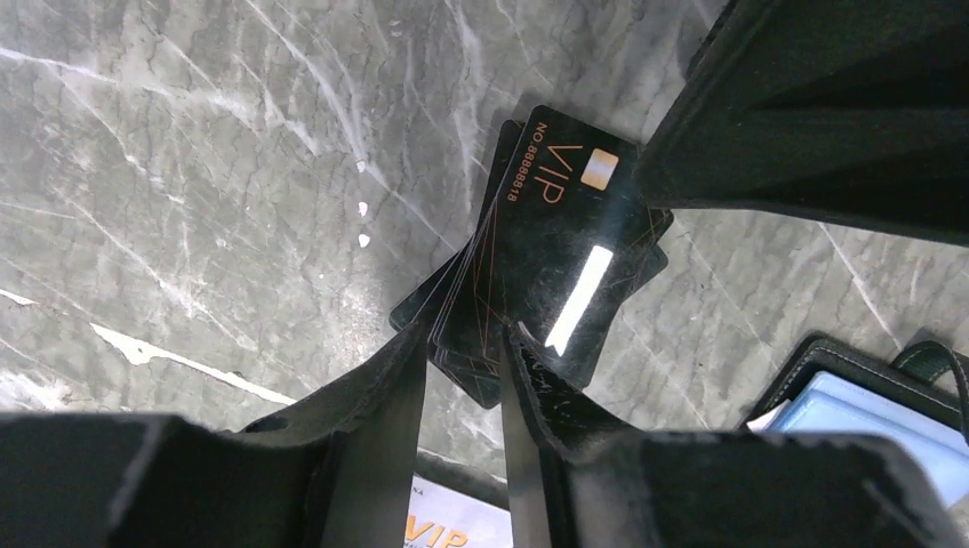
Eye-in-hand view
(1) left or right of the gripper, the card holder at (899, 379)? Return JSON.
Solution: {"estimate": "right"}
(2) How long is a straight line from the fingertips to the thin dark credit card at (570, 233)? (in mm) Roughly is fine. Return JSON.
Solution: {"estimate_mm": 48}
